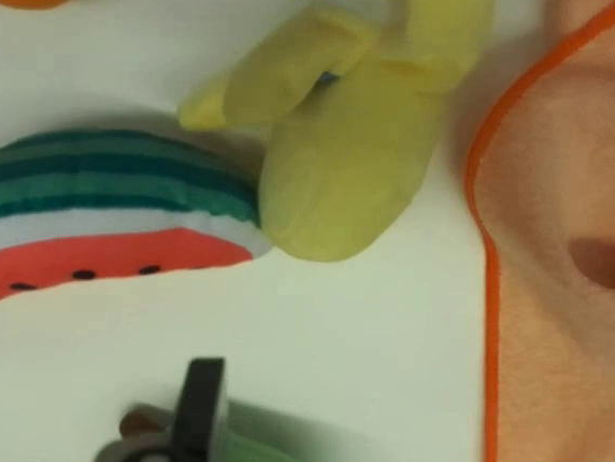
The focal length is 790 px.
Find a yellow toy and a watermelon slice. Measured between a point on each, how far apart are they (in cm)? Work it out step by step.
Yellow toy: pixel (346, 80), depth ≈ 23.7 cm
Watermelon slice: pixel (84, 204), depth ≈ 25.1 cm
Offset across the image ≈ 9.0 cm
Depth offset = 25.1 - 23.7 = 1.4 cm
Total distance = sqrt(offset across the image^2 + depth offset^2) = sqrt(9.0^2 + 1.4^2) = 9.1 cm
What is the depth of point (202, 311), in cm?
31.3
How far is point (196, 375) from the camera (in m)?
0.145
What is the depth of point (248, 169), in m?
0.297
